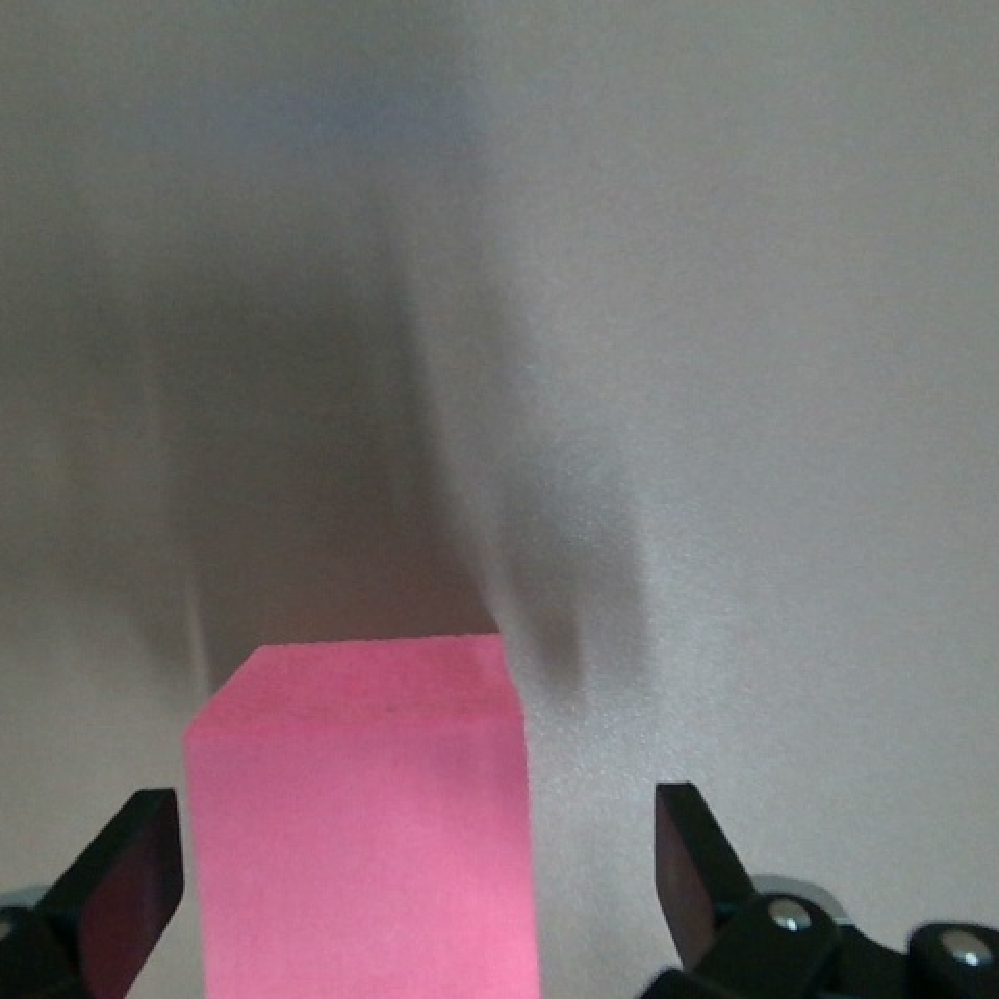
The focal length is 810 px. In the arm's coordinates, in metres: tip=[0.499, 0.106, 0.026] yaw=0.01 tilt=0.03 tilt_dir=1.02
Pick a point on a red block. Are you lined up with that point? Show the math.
Red block: at (365, 823)
Spot straight below the gripper: (419, 795)
Offset right in the image ~ -0.008 m
Offset up in the image ~ 0.007 m (measured in the arm's xy plane; from this camera angle, the point appears below the landing spot)
Image right, in the arm's axes = (cos(yaw), sin(yaw)) = (cos(0.01), sin(0.01)) = (1.000, 0.010)
Image up, in the arm's axes = (-sin(yaw), cos(yaw)) = (-0.010, 1.000)
Move = offset right * image right + offset up * image up = -0.008 * (1.000, 0.010) + 0.007 * (-0.010, 1.000) = (-0.008, 0.007) m
Goal = tip + move = (0.499, 0.106) + (-0.008, 0.007) = (0.491, 0.113) m
Length of the move = sqrt((-0.008)**2 + 0.007**2) = 0.011 m
Lined up (within 0.02 m)? 0.011 < 0.02, so yes
